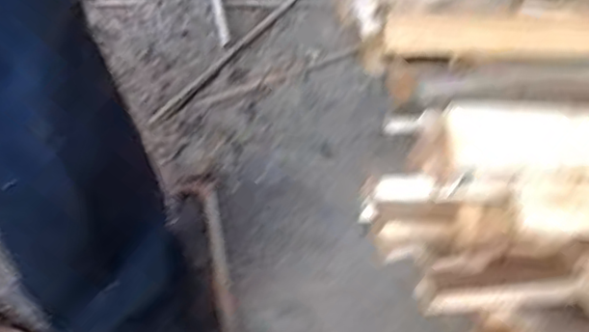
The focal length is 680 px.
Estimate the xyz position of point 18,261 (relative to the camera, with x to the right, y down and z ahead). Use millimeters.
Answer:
(-251, 90, 673)

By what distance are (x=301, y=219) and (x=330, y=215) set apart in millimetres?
41

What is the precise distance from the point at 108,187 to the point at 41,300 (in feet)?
0.53

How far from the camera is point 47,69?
521 mm

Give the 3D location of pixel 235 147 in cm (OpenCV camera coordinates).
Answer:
(-8.4, -2.6, 105.0)

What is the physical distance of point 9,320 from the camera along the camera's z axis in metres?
0.84

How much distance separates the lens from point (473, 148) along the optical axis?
469 millimetres

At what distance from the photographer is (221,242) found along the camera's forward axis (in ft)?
3.02

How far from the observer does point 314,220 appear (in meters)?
0.95

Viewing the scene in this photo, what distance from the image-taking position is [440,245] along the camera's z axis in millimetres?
623

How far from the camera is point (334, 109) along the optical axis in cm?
111.8

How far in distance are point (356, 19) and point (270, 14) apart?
0.54 metres

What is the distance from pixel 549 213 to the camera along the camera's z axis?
47.9 cm

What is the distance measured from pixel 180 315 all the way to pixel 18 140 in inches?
11.62

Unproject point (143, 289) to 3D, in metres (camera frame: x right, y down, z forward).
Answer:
(-0.143, 0.119, 0.677)

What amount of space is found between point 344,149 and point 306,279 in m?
0.24

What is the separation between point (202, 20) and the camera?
49.70 inches
